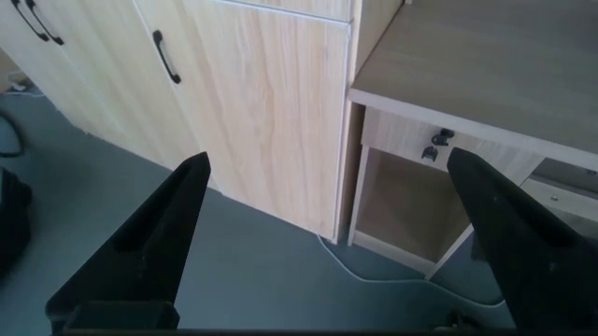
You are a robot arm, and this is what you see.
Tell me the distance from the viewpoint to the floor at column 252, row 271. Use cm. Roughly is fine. 107 cm.
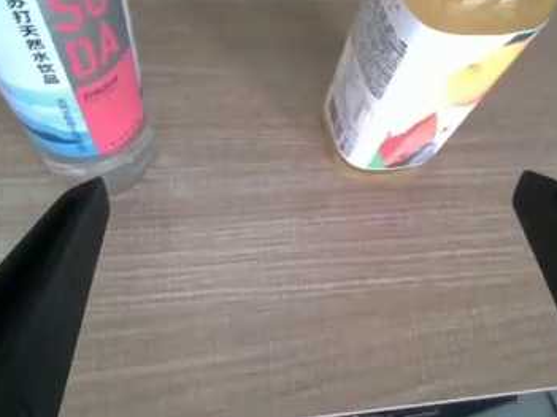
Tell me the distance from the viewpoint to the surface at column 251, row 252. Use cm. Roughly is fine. 26 cm.
